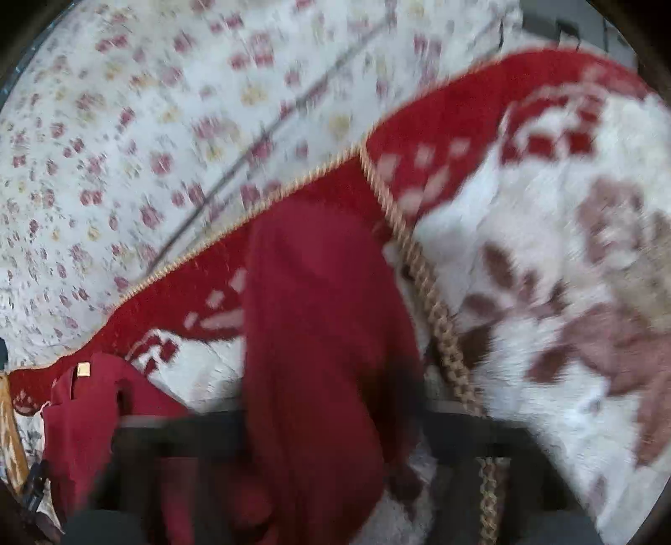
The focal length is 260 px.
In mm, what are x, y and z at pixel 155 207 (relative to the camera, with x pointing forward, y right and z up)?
(229, -196, 91)

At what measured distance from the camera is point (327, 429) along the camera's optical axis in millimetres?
98

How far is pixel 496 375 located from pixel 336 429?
0.082 m

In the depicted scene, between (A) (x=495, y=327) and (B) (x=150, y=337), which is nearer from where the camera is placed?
(A) (x=495, y=327)

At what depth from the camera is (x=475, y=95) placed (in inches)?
5.71

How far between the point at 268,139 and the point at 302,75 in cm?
7.8

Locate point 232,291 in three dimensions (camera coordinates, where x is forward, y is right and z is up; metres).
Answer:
(0.214, -0.086, -0.002)

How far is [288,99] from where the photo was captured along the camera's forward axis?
0.201 metres

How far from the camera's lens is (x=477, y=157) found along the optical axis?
5.72 inches

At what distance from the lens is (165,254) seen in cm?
26.0

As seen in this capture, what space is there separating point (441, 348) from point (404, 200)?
109 mm

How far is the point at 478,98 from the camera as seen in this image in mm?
144

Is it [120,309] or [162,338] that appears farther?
[120,309]

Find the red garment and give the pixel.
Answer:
(323,335)

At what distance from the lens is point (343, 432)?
0.098m

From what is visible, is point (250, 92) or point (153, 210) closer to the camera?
point (250, 92)

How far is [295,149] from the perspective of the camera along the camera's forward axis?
0.751 feet

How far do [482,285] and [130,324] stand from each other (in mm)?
373
